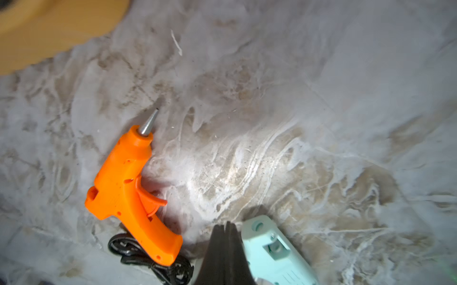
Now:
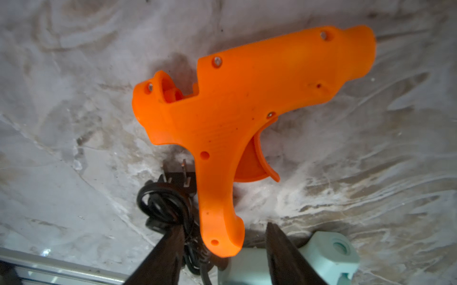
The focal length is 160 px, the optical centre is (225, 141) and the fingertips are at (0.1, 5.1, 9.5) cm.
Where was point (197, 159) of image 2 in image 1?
[118, 216]
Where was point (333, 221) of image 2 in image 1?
[245, 206]
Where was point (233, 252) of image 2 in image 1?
[171, 259]
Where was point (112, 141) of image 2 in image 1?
[103, 225]
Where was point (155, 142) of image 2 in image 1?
[101, 218]
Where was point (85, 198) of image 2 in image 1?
[113, 263]
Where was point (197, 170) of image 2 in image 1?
[122, 221]
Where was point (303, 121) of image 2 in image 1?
[165, 164]
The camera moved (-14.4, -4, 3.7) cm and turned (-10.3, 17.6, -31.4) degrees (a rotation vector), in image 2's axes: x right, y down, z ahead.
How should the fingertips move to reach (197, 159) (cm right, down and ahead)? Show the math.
Match in image 1: (118, 216)
Lens distortion: small
Corrected for the turn = (118, 216) rotated by (10.3, -17.6, 31.4) degrees = (7, 103)
Disparity in x = 7 - 197 = -190 px
Pixels from centre = 7 - 225 = -218 px
Depth = (focal length * move right - pixels from centre * move ahead) / disparity = (160 * (-14.4) - (-218) * 3.7) / (-190) = (-2304 - (-806.6)) / (-190) = -1497.4 / (-190) = 7.9 cm
Right of the camera = (x - centre x) * depth / focal length = (197 - 225) * 7.9 / 160 = -1.4 cm
Down from the camera = (y - centre y) * depth / focal length = (159 - 141) * 7.9 / 160 = 0.9 cm
From the fingertips = (right, down, depth) - fingertips = (-1.4, 0.9, 7.9) - (0.1, 5.1, 9.5) = (-1.5, -4.2, -1.6) cm
Would the fingertips close on that exact spot? no
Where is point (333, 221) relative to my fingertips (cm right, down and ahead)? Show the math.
Match in image 1: (245, 206)
Lens distortion: small
Corrected for the turn = (245, 206) rotated by (10.3, -17.6, 31.4) degrees = (169, 165)
Disparity in x = 169 - 333 = -164 px
Pixels from centre = 169 - 225 = -56 px
Depth = (focal length * move right - pixels from centre * move ahead) / disparity = (160 * (-14.4) - (-56) * 3.7) / (-164) = (-2304 - (-207.2)) / (-164) = -2096.8 / (-164) = 12.8 cm
Right of the camera ≈ 8.7 cm
Down from the camera ≈ 5.9 cm
From the fingertips = (right, down, depth) - fingertips = (8.7, 5.9, 12.8) - (0.1, 5.1, 9.5) = (8.6, 0.8, 3.3) cm
Would the fingertips close on that exact spot? no
